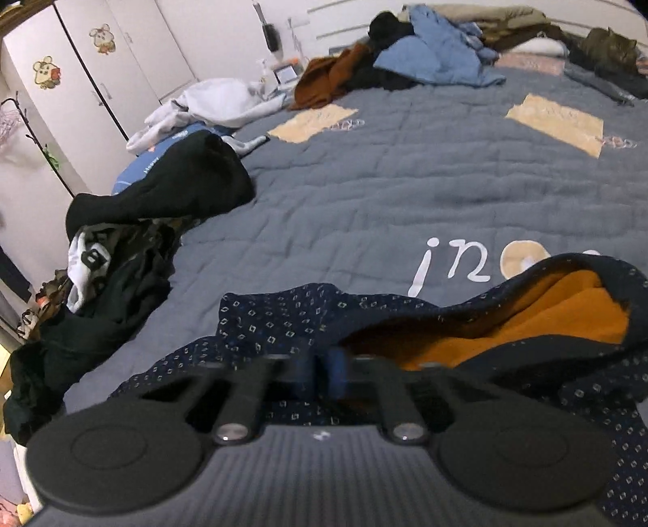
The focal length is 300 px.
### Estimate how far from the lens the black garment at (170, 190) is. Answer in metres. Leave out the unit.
0.457

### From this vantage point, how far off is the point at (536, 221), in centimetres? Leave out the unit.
26.0

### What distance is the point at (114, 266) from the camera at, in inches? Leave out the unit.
18.4

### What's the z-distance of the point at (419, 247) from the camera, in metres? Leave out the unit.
0.295

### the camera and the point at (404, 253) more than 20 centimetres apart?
yes

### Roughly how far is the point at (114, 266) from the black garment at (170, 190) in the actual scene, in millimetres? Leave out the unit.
182

